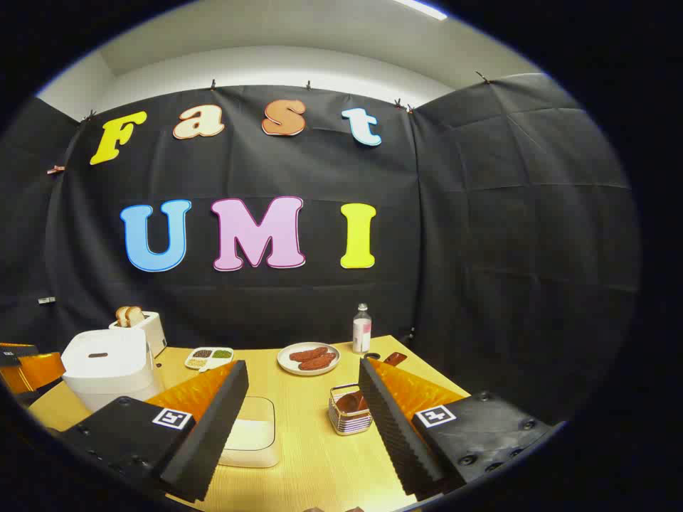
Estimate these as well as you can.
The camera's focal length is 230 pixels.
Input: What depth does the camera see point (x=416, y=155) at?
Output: 114.5 centimetres from the camera.
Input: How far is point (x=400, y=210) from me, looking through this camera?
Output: Depth: 107.9 centimetres.
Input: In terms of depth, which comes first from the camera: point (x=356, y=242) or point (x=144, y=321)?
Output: I'd say point (x=144, y=321).
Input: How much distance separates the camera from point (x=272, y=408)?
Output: 40.5 centimetres.
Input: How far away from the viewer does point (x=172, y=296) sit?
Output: Estimated at 69.4 centimetres.
